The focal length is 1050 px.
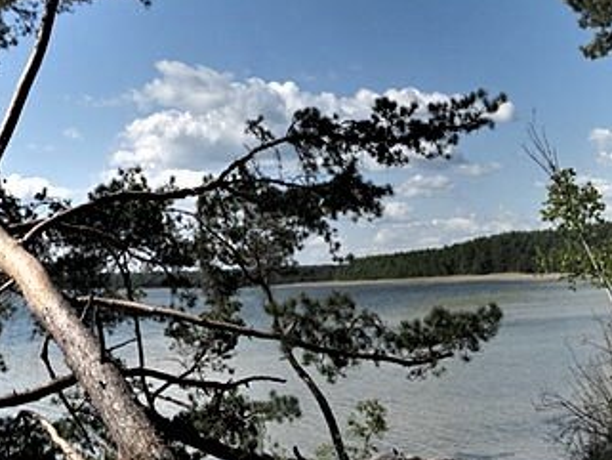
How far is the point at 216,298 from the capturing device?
10.1 metres

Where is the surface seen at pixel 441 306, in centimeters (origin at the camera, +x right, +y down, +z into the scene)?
(123, 72, 983)

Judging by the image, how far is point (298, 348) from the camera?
930 cm

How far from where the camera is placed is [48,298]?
26.7ft

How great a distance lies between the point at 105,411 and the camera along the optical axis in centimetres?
709

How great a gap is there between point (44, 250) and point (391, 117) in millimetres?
3850

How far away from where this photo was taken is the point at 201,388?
31.4ft

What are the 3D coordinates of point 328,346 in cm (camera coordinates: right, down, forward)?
(19, 105, 941)

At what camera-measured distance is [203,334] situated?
1008 centimetres

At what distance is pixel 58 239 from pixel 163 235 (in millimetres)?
1171

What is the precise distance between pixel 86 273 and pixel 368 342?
3254 millimetres

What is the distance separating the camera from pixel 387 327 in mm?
9882

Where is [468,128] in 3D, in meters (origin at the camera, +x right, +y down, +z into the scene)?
(1.54, -0.96, 10.37)

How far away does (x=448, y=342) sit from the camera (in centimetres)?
943

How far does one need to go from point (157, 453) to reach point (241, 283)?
12.8 feet

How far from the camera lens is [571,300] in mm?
63978

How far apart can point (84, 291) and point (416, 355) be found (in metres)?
3.70
